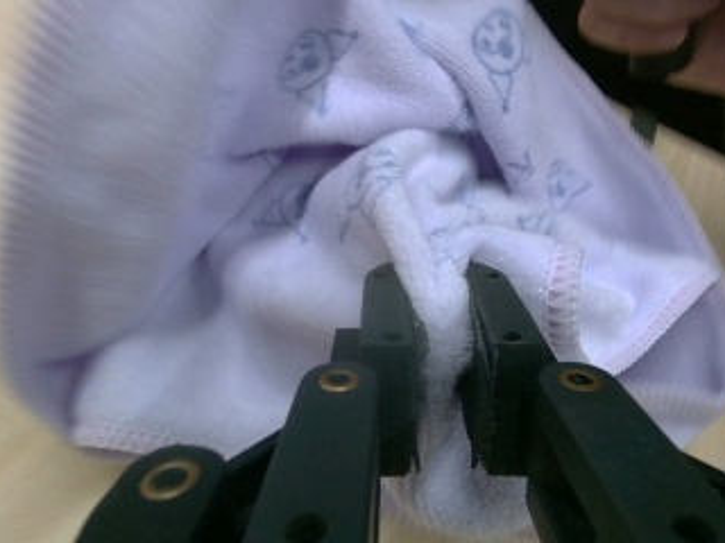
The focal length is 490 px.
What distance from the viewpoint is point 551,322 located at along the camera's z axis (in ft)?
0.340

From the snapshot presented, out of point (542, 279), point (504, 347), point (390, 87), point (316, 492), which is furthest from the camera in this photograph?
point (390, 87)

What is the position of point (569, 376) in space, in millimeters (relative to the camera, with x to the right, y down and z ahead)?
(30, 15, 69)

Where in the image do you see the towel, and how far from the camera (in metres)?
(248, 227), 0.147 metres

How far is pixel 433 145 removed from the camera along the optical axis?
12.9 centimetres

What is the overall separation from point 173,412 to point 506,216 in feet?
0.346

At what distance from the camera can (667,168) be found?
347 mm

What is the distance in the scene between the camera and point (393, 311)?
8.7 centimetres

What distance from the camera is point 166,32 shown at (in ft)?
0.282

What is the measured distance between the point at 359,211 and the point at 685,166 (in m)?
0.346

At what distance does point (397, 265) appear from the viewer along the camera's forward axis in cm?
10.1

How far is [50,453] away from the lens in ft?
0.510

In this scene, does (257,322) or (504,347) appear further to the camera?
(257,322)

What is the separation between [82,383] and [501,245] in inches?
4.17

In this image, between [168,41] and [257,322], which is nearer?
[168,41]

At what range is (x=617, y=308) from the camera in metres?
0.128

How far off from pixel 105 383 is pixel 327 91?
0.092 meters

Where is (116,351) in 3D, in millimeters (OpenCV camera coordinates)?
(-61, 20, 125)
